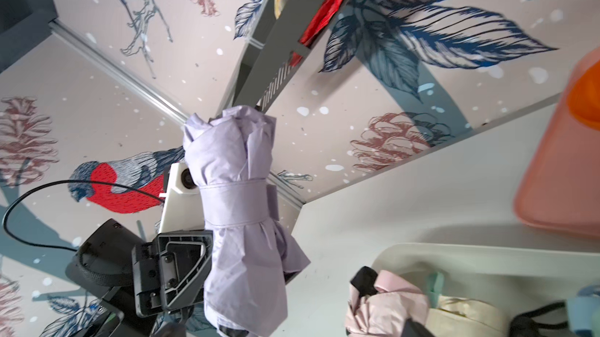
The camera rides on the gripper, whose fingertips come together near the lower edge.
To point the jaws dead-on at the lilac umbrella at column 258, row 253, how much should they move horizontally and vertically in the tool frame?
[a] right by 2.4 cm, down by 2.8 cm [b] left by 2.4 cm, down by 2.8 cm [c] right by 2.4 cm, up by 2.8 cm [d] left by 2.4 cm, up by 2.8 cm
b
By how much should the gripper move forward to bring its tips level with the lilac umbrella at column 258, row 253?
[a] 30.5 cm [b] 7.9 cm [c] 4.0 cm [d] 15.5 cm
b
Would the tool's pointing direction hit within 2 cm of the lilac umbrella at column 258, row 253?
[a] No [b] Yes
a
